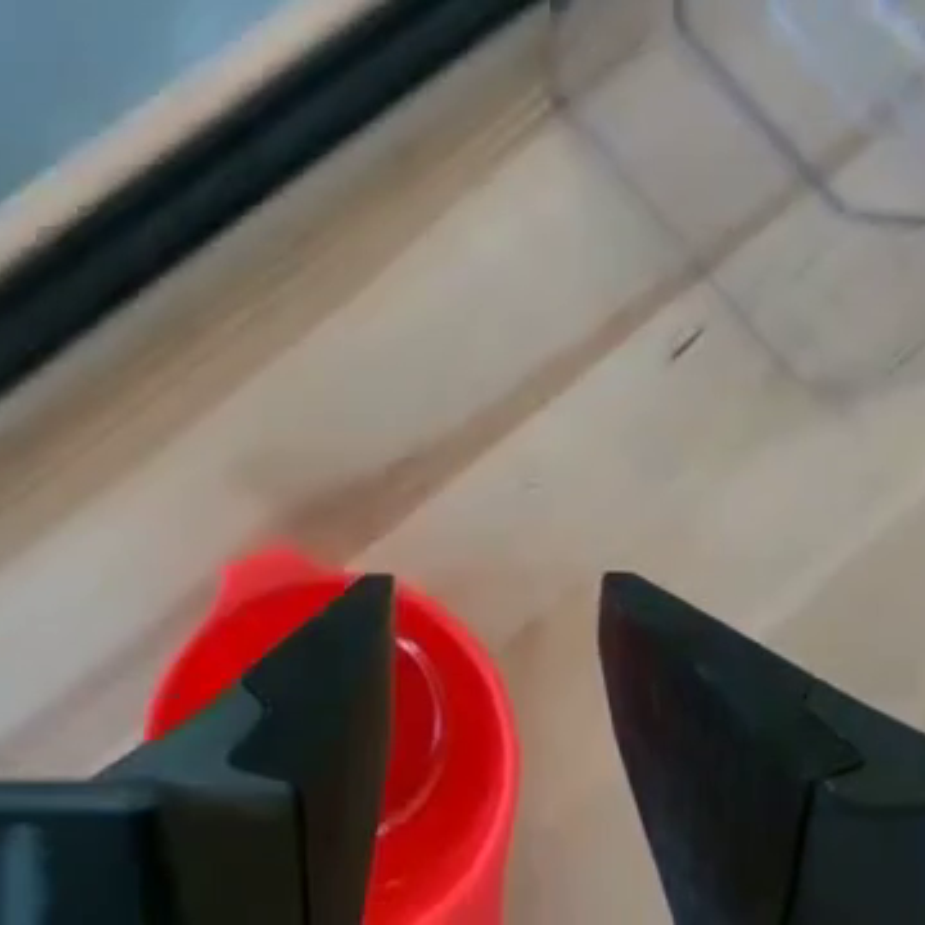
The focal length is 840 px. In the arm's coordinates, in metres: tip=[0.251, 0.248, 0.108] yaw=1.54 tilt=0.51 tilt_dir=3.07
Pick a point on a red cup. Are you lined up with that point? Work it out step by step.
Red cup: pixel (453, 761)
Spot straight below the gripper: (460, 610)
Gap right in the picture ≈ -0.004 m
Gap up in the picture ≈ -0.032 m
Picture right, in the arm's axes = (cos(yaw), sin(yaw)) = (cos(1.54), sin(1.54)) = (0.031, 1.000)
Picture up, in the arm's axes = (-sin(yaw), cos(yaw)) = (-1.000, 0.031)
Move = gap right · picture right + gap up · picture up = -0.004 · (0.031, 1.000) + (-0.032) · (-1.000, 0.031) = (0.032, -0.005) m
New position = tip + move = (0.251, 0.248) + (0.032, -0.005) = (0.283, 0.243) m
Length of the move = √(0.032² + (-0.005)²) = 0.032 m
Lined up (within 0.02 m)? 0.032 ≥ 0.02, so no
